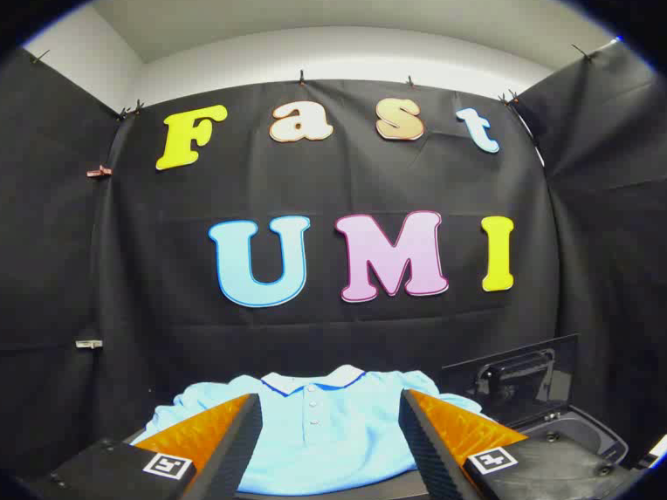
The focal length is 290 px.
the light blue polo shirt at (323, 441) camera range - 223 mm
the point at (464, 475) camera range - 54 mm
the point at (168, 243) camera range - 887 mm
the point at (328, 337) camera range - 854 mm
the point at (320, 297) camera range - 876 mm
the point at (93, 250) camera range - 848 mm
